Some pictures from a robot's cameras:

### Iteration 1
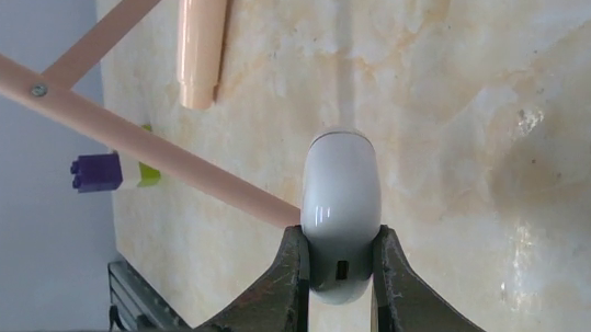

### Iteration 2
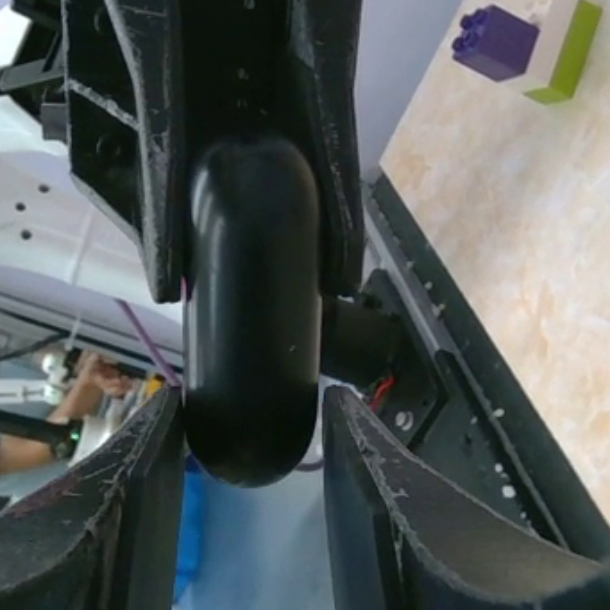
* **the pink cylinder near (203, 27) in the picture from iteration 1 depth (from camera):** 34.0 cm.
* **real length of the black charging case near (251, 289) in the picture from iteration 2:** 5.9 cm.
